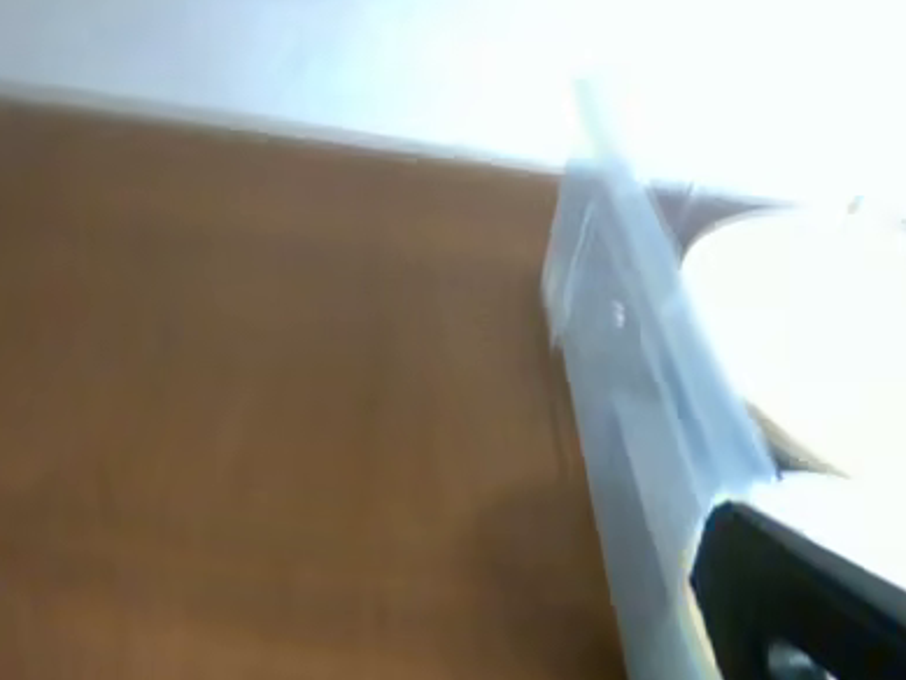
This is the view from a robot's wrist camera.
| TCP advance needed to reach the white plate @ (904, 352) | 10.4 inches. |
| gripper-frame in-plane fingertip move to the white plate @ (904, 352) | Right by 11.5 inches, down by 5.2 inches. |
